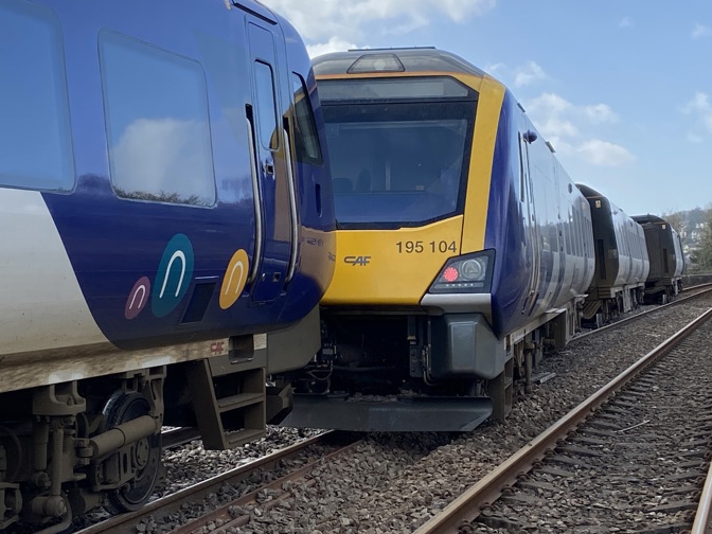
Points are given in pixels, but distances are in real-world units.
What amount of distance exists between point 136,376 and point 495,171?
3.53 m

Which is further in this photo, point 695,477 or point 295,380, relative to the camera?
point 295,380

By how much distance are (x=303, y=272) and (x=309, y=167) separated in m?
0.72

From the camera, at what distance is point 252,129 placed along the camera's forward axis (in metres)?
5.07

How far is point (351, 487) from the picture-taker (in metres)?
6.08

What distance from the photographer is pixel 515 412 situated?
891 centimetres

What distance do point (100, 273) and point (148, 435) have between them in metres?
1.29

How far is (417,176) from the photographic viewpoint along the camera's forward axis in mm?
7129

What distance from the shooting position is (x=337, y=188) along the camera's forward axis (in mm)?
7240

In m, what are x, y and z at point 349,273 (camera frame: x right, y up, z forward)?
(-0.05, -0.05, 6.90)

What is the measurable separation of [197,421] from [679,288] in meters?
42.2

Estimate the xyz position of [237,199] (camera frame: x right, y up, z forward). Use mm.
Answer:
(-636, 362, 4801)

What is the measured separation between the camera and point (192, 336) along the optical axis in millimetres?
4657

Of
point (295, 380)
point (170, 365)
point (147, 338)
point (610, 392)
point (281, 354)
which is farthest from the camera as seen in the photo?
point (610, 392)

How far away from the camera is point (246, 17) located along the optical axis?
5.20 meters

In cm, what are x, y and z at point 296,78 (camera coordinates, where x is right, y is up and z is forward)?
(-39, 122, 579)

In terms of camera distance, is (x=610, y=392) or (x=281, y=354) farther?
(x=610, y=392)

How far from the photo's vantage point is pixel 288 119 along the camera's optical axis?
560cm

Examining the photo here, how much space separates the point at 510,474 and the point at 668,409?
3926 millimetres

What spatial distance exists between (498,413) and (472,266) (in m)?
1.84

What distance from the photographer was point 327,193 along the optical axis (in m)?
6.24

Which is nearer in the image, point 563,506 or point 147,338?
point 147,338

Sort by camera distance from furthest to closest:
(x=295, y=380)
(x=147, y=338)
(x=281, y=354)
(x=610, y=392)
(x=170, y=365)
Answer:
(x=610, y=392) > (x=295, y=380) > (x=281, y=354) > (x=170, y=365) > (x=147, y=338)
